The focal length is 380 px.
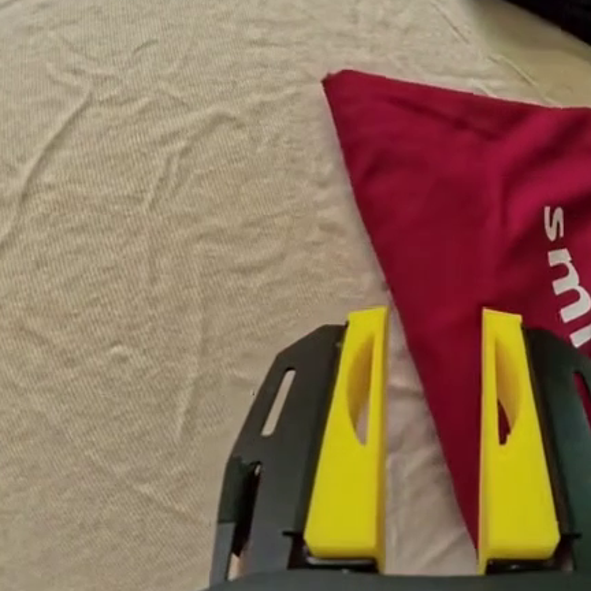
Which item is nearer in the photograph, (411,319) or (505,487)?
(505,487)

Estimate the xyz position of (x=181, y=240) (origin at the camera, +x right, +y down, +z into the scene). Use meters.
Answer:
(-0.054, -0.025, 0.182)

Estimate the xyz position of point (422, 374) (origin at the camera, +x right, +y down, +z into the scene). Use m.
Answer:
(0.067, 0.043, 0.197)

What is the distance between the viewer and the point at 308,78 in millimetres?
215

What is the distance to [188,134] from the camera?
0.619 feet

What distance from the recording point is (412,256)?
0.685 ft

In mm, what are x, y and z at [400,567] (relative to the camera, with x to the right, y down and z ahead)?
(49, 158, 184)

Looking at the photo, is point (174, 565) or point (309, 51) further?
point (309, 51)

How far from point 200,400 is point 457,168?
20.2cm

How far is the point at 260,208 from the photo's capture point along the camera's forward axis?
19.6cm

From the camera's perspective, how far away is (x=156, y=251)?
17.7cm

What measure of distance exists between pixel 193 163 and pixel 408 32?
0.638 feet

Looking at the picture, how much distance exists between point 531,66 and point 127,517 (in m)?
0.476

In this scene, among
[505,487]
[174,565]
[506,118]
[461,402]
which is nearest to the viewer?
[505,487]

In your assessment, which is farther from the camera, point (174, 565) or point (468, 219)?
point (468, 219)

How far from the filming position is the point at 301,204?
0.666 ft

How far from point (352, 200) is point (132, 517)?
195 millimetres

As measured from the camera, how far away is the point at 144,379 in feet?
0.550

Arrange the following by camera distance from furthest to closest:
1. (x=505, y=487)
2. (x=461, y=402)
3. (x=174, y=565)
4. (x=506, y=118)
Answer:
(x=506, y=118) → (x=461, y=402) → (x=174, y=565) → (x=505, y=487)

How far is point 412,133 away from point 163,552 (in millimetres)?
265

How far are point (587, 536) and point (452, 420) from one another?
156 mm

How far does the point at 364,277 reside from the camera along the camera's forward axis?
0.685 ft

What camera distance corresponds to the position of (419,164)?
0.219 metres
